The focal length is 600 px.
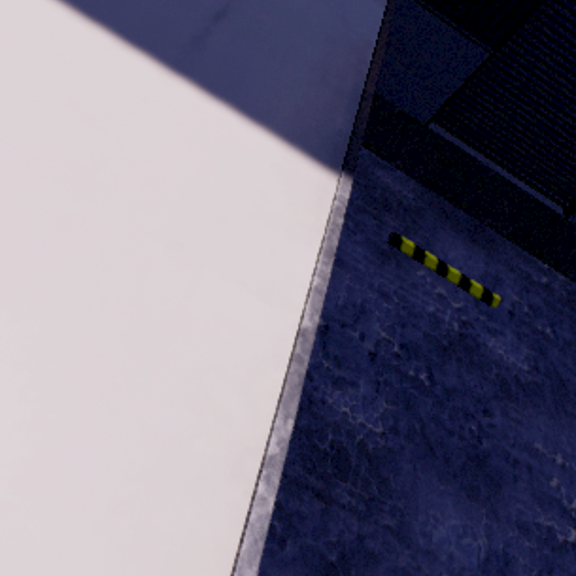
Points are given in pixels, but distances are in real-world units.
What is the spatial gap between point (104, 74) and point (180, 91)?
0.32 m

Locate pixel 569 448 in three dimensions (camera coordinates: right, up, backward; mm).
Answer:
(4155, -2370, -9341)

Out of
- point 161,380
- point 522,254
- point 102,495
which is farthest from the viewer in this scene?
point 522,254

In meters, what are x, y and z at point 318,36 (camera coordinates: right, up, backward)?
(0.17, 1.46, -3.46)

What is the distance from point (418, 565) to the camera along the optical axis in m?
6.85

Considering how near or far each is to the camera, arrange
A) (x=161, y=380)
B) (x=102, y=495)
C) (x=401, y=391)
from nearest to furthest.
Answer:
(x=102, y=495), (x=161, y=380), (x=401, y=391)

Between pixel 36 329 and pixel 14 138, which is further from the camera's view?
pixel 14 138

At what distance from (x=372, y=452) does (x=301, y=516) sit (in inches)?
53.9

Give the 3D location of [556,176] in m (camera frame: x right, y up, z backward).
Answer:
(4.46, 1.89, -10.35)

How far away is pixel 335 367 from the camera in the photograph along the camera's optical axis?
309 inches

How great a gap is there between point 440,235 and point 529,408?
327 cm

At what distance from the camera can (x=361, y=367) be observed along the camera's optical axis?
808 centimetres

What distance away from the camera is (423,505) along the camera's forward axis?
7.36m

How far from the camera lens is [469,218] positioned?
1172cm

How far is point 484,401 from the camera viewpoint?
896 centimetres

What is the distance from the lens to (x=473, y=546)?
7394mm

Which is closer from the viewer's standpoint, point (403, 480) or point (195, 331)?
point (195, 331)

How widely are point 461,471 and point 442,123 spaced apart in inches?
218

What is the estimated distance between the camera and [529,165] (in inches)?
406

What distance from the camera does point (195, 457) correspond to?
62.5 inches

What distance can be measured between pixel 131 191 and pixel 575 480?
29.3ft

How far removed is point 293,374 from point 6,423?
2.76 feet

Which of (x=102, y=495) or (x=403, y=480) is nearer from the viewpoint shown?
(x=102, y=495)
